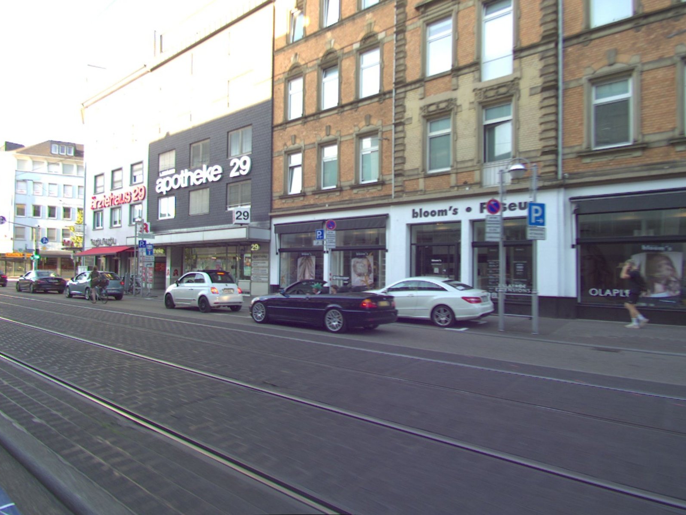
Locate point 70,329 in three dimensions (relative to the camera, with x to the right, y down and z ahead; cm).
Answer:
(-635, 163, 950)

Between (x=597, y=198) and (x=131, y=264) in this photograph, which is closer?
(x=597, y=198)

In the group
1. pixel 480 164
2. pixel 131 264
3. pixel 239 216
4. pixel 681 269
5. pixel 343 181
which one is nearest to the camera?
pixel 681 269

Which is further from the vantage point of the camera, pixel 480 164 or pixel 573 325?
pixel 480 164

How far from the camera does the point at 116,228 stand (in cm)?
3330

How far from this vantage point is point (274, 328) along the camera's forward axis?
1131cm

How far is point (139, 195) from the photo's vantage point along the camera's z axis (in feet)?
102

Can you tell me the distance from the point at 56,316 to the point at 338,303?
28.3ft

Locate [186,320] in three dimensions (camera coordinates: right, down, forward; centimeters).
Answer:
(-440, 172, 1171)

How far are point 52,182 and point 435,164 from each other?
59.8 meters

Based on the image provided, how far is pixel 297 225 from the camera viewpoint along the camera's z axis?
838 inches

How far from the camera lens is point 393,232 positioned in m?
18.0

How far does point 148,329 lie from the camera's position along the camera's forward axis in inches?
387

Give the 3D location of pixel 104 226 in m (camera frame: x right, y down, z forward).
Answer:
(-20.13, -2.54, 34.68)

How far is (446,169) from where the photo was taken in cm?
1689

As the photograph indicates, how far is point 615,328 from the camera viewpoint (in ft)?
39.3

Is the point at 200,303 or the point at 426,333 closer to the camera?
the point at 426,333

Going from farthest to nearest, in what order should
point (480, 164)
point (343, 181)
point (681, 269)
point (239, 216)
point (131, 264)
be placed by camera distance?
point (131, 264) → point (239, 216) → point (343, 181) → point (480, 164) → point (681, 269)

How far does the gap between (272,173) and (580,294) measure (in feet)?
49.8

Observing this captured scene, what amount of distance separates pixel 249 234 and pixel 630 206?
15526 mm

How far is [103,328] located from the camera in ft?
32.7

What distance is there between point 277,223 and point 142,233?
41.0 feet

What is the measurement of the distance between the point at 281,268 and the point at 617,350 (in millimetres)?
15878
